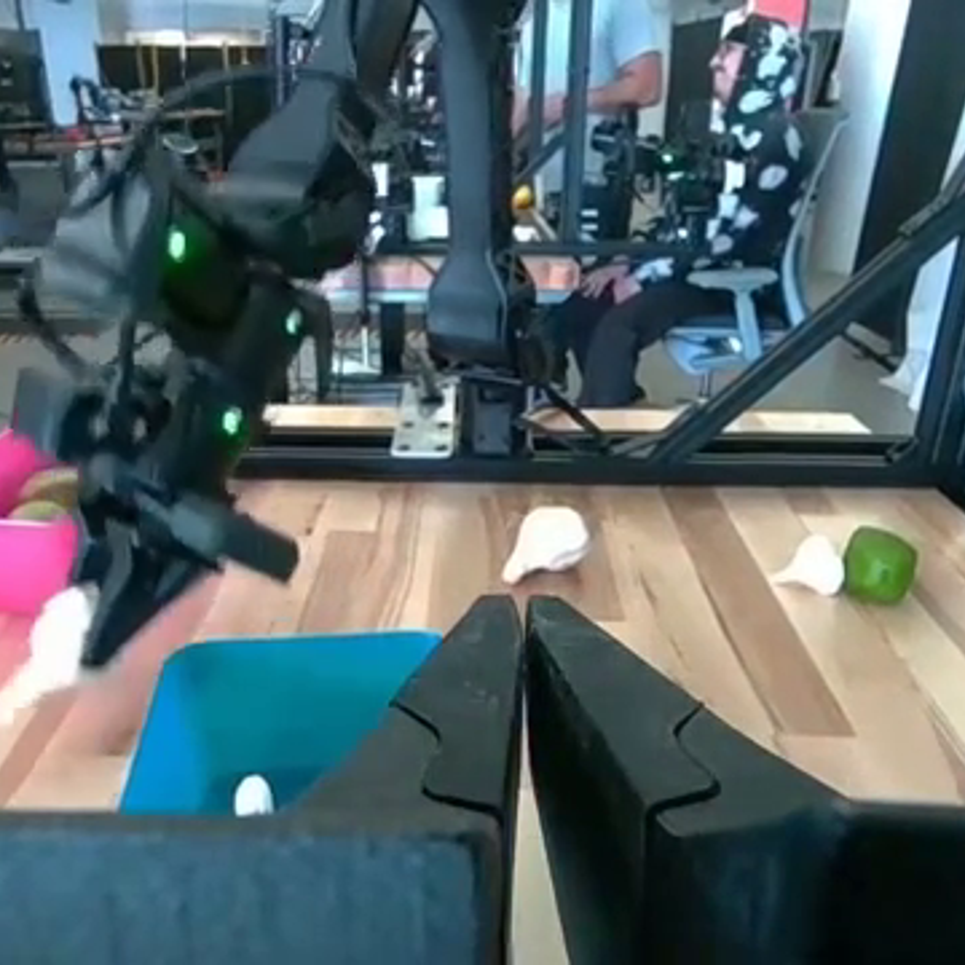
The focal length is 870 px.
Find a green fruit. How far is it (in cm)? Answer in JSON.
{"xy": [880, 558], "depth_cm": 52.7}
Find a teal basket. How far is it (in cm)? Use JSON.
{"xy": [266, 709], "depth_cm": 39.5}
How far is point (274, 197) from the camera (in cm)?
42.7
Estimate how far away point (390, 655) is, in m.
0.393
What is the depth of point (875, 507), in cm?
66.7
